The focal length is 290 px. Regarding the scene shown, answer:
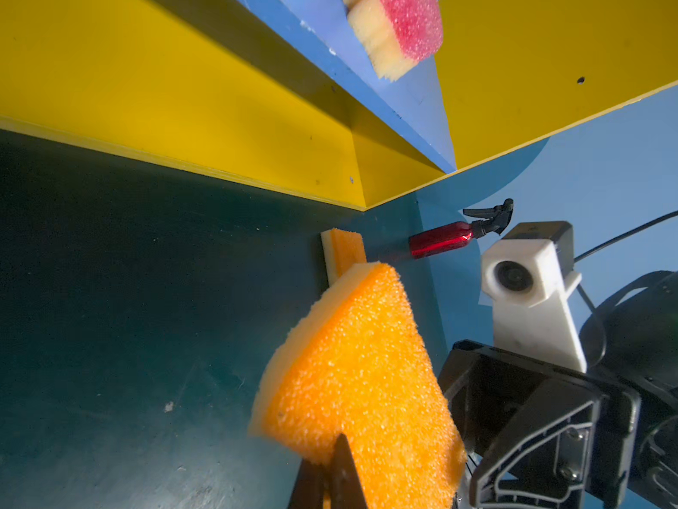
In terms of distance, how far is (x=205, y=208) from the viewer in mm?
230

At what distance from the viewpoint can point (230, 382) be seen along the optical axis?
0.706 ft

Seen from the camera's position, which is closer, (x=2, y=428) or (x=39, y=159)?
(x=2, y=428)

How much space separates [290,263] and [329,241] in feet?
0.217

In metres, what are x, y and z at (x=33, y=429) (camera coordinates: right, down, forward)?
(-0.148, 0.078, 0.126)

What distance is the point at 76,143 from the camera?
0.545 feet

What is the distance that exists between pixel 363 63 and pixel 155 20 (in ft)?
0.521

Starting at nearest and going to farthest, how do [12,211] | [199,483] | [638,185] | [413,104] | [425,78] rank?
[12,211], [199,483], [413,104], [425,78], [638,185]

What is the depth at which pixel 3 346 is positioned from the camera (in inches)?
4.92

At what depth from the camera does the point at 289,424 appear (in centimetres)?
7.6

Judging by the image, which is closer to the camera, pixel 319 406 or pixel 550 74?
pixel 319 406

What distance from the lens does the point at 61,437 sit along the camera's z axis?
0.436 feet

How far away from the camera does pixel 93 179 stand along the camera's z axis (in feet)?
0.563

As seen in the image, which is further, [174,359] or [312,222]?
[312,222]

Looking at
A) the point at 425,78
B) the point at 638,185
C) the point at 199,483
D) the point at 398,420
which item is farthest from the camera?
the point at 638,185

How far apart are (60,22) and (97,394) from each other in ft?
0.646

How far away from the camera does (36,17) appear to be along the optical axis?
0.157 metres

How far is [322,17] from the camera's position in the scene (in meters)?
0.151

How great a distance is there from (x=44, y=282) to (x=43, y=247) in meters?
0.018

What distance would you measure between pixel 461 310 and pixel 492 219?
0.781 ft

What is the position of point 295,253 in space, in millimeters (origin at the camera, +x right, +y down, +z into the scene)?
(-47, 1, 308)

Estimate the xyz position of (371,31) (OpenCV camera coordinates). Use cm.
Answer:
(1.8, -12.3, 18.5)

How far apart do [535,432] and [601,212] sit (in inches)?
24.48
